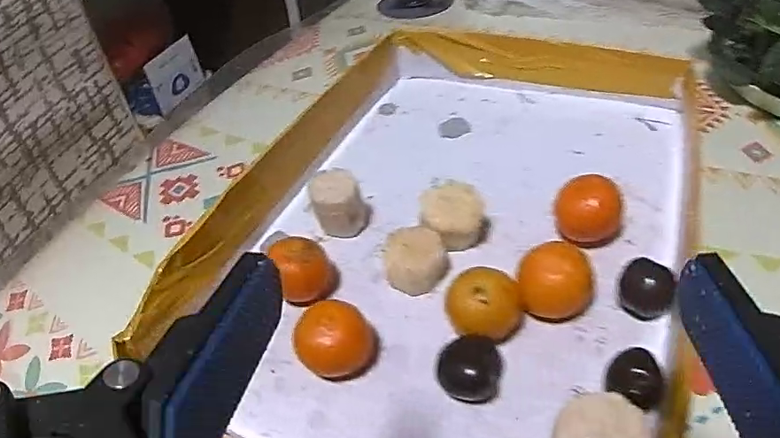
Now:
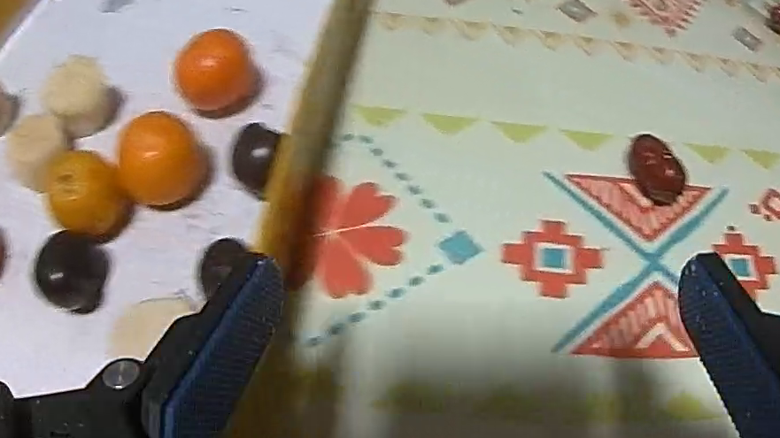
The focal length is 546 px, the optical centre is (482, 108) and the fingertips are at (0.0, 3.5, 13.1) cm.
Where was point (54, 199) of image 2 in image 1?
[454, 306]
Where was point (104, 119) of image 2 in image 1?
[476, 238]
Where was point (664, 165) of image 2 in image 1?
out of view
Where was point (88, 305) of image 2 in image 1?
[487, 397]
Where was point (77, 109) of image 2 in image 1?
[458, 228]
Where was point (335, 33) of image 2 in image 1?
[688, 186]
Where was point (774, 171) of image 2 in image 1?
out of view
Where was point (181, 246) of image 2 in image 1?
[572, 352]
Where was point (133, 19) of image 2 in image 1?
[474, 148]
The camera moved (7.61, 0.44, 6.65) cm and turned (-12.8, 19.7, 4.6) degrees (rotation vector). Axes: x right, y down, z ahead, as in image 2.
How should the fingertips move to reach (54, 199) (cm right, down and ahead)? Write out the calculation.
Same point in image 1: (454, 306)
Lens distortion: too large to triangulate
Depth by eye ≈ 15.0 cm
Right of the camera ≈ -15.4 cm
Down from the camera ≈ 3.3 cm
From the fingertips = (right, down, depth) - fingertips = (-15.4, 3.3, 15.0) - (0.0, 3.5, 13.1) = (-15.4, -0.2, 1.9) cm
Between the fingers? no
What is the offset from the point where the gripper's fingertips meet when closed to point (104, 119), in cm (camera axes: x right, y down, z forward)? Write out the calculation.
Same point in image 1: (476, 238)
Lens distortion: too large to triangulate
Depth by eye ≈ 20.4 cm
Right of the camera ≈ -17.1 cm
Down from the camera ≈ 0.5 cm
From the fingertips = (right, down, depth) - fingertips = (-17.1, 0.5, 20.4) - (0.0, 3.5, 13.1) = (-17.1, -3.0, 7.3) cm
Between the fingers? no
